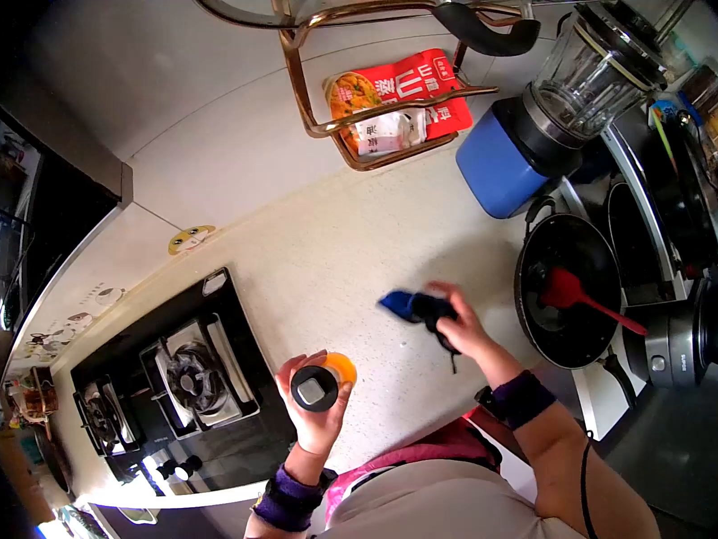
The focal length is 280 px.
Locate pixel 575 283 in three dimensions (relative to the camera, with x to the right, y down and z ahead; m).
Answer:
(0.474, 0.029, 0.470)

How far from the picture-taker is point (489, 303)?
1.699 feet

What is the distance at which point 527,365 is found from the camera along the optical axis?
52.0 cm

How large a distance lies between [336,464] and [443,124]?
63.6 centimetres

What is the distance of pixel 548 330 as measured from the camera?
0.486 m

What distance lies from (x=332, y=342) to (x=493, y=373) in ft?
0.966

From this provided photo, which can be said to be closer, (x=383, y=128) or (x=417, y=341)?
(x=383, y=128)

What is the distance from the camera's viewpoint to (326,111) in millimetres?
305

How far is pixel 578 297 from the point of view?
46.4 centimetres

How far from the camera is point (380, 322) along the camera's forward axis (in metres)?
0.515

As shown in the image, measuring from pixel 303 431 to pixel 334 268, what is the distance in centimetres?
30.8

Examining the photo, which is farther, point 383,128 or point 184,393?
point 184,393

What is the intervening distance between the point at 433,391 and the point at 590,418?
0.518 metres

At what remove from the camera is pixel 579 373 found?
0.486 m

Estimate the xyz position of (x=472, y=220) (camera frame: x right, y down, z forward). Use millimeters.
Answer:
(240, -107, 550)

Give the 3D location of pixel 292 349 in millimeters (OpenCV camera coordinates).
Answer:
(-131, 154, 511)

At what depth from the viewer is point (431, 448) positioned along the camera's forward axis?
0.430 m

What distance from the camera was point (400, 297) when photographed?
46.7cm

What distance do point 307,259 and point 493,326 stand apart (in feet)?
1.315

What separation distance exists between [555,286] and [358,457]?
0.555 m
